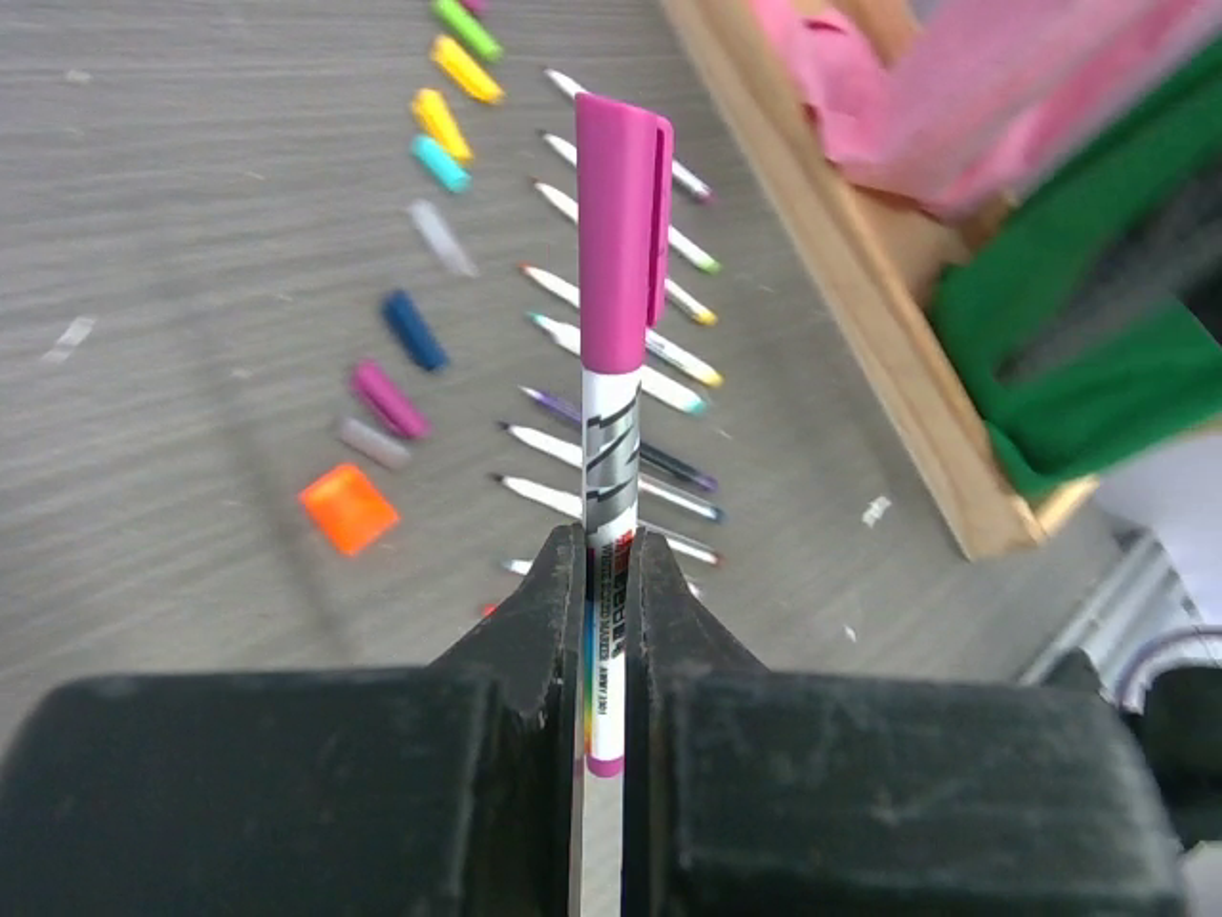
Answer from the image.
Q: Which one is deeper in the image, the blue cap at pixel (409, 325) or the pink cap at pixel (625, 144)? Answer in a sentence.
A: Of the pink cap at pixel (625, 144) and the blue cap at pixel (409, 325), the one with the larger depth is the blue cap.
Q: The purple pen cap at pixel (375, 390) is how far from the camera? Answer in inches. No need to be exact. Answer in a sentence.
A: Measured from the camera, the purple pen cap at pixel (375, 390) is 13in away.
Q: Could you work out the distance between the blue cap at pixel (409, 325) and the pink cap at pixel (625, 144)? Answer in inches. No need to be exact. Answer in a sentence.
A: The vector from the blue cap at pixel (409, 325) to the pink cap at pixel (625, 144) has a length of 10in.
